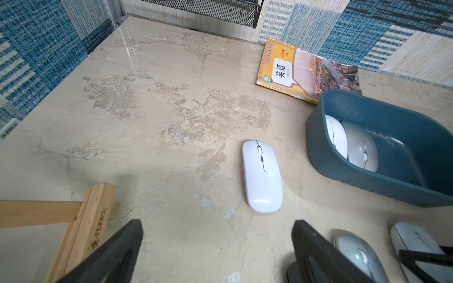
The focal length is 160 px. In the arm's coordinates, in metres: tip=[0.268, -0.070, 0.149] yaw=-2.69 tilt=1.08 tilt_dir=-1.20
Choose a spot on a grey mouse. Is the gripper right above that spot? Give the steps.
Grey mouse: pixel (362, 151)
Where the gripper would land: (203, 242)
Offset right in the picture ≈ 0.275 m
Offset up in the picture ≈ 0.128 m
Picture right, in the arm's axes = (cos(yaw), sin(yaw)) = (cos(-2.69), sin(-2.69)) = (-0.900, -0.436)
Picture up, in the arm's axes = (-sin(yaw), cos(yaw)) = (0.436, -0.900)
Move = offset right × picture right + offset up × picture up = 0.275 × (-0.900, -0.436) + 0.128 × (0.436, -0.900) = (-0.192, -0.235) m
Target = tip + move = (0.268, -0.070) + (-0.192, -0.235) = (0.076, -0.305) m
Distance to move = √((-0.192)² + (-0.235)²) = 0.303 m
Lined up (within 0.02 m)? 0.303 ≥ 0.02, so no
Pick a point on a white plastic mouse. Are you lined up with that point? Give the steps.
White plastic mouse: pixel (335, 130)
Where the gripper would land: (203, 242)
Offset right in the picture ≈ 0.232 m
Offset up in the picture ≈ 0.162 m
Picture right, in the arm's axes = (cos(yaw), sin(yaw)) = (cos(-2.69), sin(-2.69)) = (-0.900, -0.436)
Picture up, in the arm's axes = (-sin(yaw), cos(yaw)) = (0.436, -0.900)
Move = offset right × picture right + offset up × picture up = 0.232 × (-0.900, -0.436) + 0.162 × (0.436, -0.900) = (-0.138, -0.247) m
Target = tip + move = (0.268, -0.070) + (-0.138, -0.247) = (0.130, -0.317) m
Distance to move = √((-0.138)² + (-0.247)²) = 0.283 m
Lined up (within 0.02 m)? 0.283 ≥ 0.02, so no
